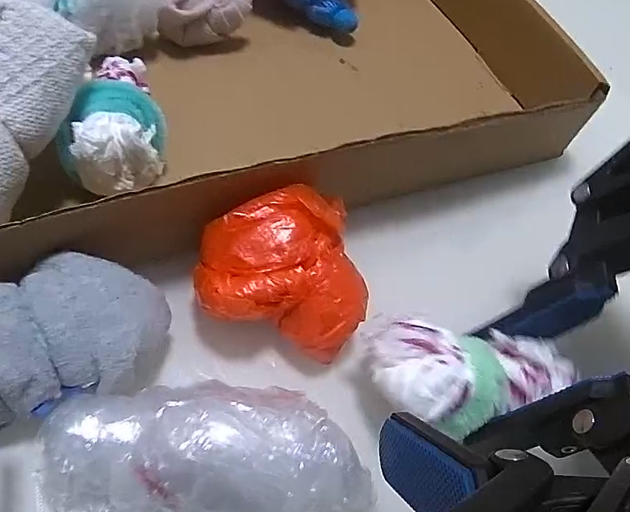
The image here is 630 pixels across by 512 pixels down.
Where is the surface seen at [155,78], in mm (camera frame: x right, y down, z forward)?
(-64, -76, 238)

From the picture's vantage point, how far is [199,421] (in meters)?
0.14

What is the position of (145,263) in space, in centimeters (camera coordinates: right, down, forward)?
(-5.5, 0.2, 18.9)

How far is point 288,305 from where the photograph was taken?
17.1 cm

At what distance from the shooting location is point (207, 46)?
25.4 cm

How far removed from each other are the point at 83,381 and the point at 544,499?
11.9cm

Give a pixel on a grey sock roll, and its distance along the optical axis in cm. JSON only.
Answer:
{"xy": [41, 337], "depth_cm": 14.6}

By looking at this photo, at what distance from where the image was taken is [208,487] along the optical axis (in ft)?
0.44

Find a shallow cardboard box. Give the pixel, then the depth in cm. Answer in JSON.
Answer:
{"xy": [362, 172], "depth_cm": 19.9}

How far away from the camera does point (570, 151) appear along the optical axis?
277 millimetres

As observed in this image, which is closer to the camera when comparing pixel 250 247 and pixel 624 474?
pixel 624 474

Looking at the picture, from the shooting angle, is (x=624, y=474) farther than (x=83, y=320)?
No

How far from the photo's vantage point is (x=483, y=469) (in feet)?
0.34

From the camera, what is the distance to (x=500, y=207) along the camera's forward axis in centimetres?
24.4

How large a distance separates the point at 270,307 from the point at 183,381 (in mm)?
36

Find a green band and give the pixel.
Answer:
(485,386)

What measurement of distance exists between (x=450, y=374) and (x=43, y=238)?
12.0cm

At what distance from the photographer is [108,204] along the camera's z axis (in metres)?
0.15

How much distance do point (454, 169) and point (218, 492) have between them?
0.506ft

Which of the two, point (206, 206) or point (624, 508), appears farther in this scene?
point (206, 206)
